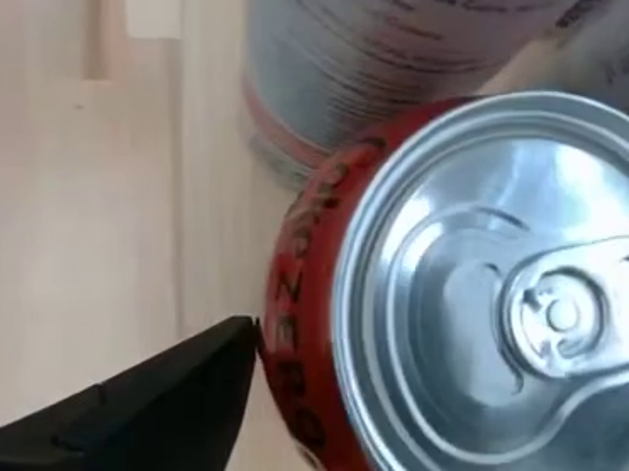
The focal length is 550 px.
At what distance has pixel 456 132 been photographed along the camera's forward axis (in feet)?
0.228

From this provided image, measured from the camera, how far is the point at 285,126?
0.450 ft

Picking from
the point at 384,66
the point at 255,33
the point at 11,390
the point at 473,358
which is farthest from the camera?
the point at 11,390

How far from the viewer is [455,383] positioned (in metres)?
0.065

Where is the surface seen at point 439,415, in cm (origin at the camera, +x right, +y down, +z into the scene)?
(1.5, 2.2, 6.5)

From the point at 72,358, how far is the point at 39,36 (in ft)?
0.578

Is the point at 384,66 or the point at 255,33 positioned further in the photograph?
the point at 255,33

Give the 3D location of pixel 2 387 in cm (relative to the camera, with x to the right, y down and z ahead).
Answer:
(-15.3, 7.6, 29.9)

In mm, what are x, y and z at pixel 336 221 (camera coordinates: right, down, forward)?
(3, -2, 71)

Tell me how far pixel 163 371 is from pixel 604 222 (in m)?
0.065

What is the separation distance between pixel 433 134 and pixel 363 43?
0.025 metres

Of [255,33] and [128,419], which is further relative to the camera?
[255,33]

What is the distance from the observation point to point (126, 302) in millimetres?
313

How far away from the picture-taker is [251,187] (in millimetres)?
182

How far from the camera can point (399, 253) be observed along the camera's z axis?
6.8 centimetres

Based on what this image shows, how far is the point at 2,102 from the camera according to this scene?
0.320 m

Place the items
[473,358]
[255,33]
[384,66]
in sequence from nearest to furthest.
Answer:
[473,358], [384,66], [255,33]

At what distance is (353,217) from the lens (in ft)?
0.226

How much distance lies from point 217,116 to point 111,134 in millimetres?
163

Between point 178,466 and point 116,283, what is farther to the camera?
point 116,283

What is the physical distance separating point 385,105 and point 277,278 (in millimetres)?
43

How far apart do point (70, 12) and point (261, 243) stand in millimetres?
232

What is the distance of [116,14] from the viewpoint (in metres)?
0.336
